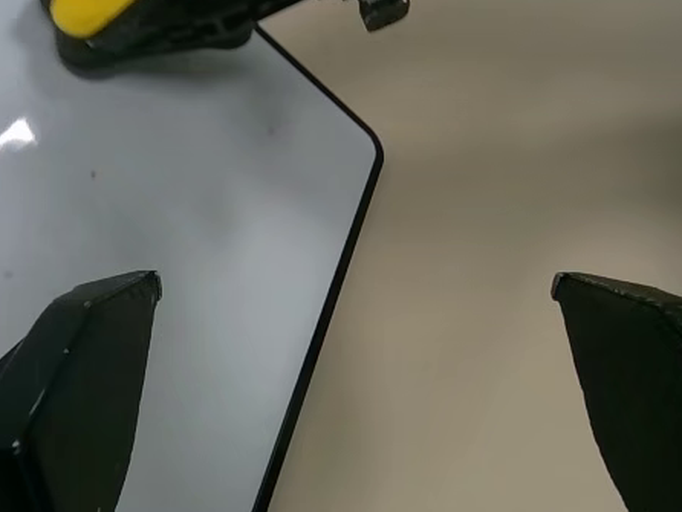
Work out how far the spot at pixel x=302, y=181 is from the camera's viewpoint. Round it. Answer: 9 inches
The spot at pixel x=205, y=214 and the spot at pixel x=381, y=121: which one is nearer to the camera? Answer: the spot at pixel x=205, y=214
How far into the scene is the spot at pixel x=71, y=379, counting from the camera? Round it. Answer: 3 inches
